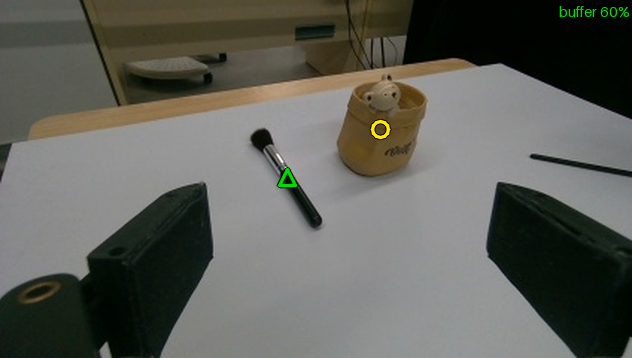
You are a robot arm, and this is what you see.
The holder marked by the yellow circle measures three inches across.
